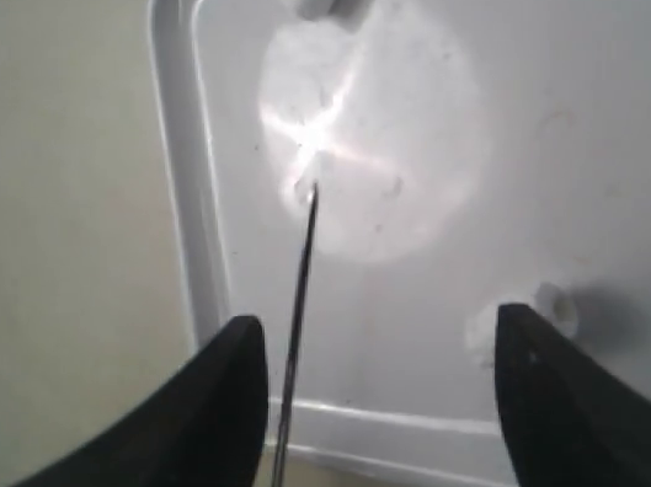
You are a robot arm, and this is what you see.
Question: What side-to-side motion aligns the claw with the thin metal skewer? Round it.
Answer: 0.03 meters left

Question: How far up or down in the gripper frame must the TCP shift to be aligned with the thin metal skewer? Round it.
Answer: 0.08 meters down

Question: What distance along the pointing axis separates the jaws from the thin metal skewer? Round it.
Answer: 0.08 meters

